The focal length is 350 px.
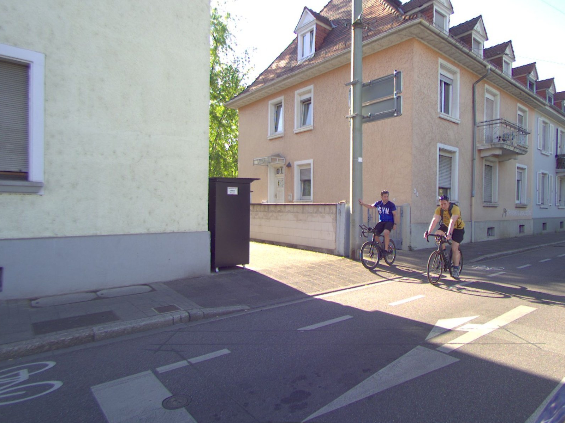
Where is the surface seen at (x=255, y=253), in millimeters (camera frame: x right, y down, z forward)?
(-760, 1154, 10096)

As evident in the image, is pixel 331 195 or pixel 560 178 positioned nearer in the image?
pixel 331 195

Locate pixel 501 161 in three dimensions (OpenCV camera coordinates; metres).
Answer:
(10.67, -2.36, 16.63)

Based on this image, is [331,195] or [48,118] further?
[331,195]

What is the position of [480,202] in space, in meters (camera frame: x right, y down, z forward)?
(8.83, -0.39, 15.27)

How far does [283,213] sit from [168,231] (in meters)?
5.79

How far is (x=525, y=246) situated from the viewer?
13345 millimetres

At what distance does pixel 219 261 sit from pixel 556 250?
1259 centimetres

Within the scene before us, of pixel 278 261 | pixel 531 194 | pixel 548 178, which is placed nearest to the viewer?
pixel 278 261

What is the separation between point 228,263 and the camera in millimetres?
7572

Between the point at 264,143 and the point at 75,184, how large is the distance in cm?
1366

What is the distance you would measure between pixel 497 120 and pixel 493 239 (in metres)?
5.03

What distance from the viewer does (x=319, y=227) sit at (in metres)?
10.7

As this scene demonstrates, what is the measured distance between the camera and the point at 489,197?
53.4 ft

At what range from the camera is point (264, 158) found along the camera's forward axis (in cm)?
1724

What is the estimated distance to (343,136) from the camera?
1445cm

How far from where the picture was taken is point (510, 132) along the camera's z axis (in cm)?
1481

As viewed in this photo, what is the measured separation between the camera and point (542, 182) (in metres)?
20.4

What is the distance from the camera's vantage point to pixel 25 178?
559cm

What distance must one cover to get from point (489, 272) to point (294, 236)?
5726 millimetres

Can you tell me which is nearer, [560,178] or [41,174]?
[41,174]

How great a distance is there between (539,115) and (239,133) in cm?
1772

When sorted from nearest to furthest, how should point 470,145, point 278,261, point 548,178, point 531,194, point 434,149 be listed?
point 278,261
point 434,149
point 470,145
point 531,194
point 548,178
